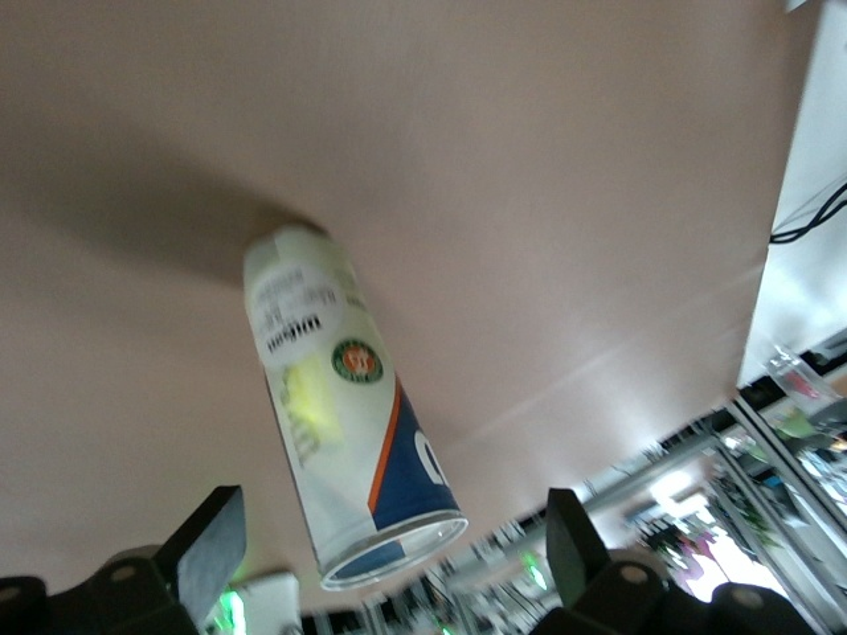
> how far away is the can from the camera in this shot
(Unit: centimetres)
23.2
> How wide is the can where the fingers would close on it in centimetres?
6.8
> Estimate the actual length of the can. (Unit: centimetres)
21.6
